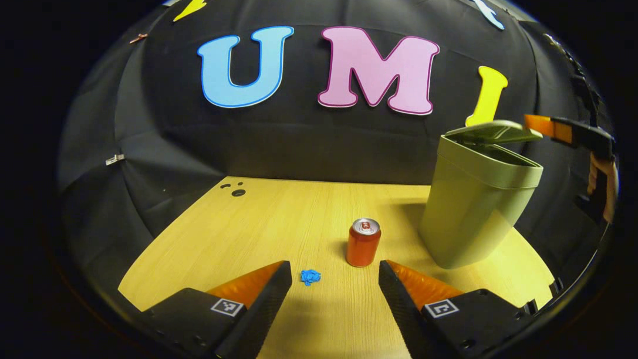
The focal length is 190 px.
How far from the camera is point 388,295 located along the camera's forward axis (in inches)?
4.28

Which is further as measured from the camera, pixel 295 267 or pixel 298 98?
pixel 298 98

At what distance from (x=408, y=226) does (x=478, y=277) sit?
0.262 meters

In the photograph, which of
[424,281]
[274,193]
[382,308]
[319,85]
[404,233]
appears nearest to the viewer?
[424,281]

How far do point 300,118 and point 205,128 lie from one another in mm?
381

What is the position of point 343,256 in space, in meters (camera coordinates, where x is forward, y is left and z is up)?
(0.381, -0.052, -0.194)

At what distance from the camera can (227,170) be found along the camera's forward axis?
721 millimetres

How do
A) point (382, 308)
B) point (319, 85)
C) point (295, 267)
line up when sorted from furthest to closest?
1. point (319, 85)
2. point (295, 267)
3. point (382, 308)

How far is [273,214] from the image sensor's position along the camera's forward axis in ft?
1.741

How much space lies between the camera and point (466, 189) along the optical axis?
0.789ft

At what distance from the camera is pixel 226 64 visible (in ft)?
1.508

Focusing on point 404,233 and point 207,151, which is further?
point 207,151

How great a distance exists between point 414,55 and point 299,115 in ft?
1.423

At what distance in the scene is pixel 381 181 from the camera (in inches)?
27.49

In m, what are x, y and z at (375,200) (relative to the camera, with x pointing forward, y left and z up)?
(0.604, -0.190, -0.081)

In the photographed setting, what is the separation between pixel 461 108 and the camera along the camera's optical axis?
443 mm

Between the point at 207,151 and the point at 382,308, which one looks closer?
the point at 382,308

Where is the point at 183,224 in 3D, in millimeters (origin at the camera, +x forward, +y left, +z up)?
(450, 417, -151)

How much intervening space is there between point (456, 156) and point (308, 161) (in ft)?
1.603

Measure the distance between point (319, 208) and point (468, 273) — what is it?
46.6cm

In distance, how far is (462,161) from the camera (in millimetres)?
246

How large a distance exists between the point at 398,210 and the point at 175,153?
89.7 centimetres

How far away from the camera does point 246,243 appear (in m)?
0.412
